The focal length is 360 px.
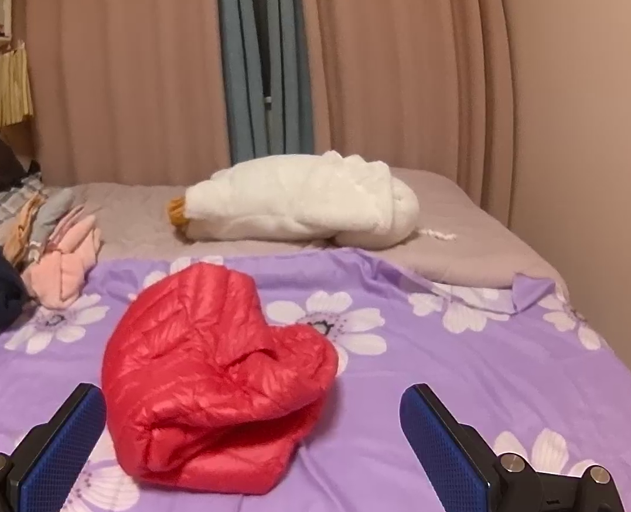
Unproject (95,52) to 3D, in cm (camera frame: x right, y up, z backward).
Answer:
(-94.9, 97.2, -124.4)

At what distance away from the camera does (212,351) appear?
398 millimetres

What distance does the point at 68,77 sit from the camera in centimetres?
126.1

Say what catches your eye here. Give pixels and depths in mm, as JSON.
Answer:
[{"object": "red jacket", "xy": [208, 380], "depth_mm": 343}]

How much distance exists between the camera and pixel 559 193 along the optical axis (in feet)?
3.756

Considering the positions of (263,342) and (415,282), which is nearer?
(263,342)

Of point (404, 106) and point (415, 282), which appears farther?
point (404, 106)

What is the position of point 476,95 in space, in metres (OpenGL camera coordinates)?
(0.722, 0.700, -1.369)

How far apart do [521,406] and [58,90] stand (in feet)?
6.551

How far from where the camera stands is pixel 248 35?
50.02 inches

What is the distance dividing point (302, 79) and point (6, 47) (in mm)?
1487

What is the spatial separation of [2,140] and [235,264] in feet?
5.226

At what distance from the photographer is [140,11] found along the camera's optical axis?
1202mm

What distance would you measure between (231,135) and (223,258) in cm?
84.7

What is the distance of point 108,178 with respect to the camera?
147.8 cm

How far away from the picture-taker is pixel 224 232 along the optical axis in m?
0.851

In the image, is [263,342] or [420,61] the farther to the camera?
[420,61]

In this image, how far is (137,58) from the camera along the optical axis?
1.283 m
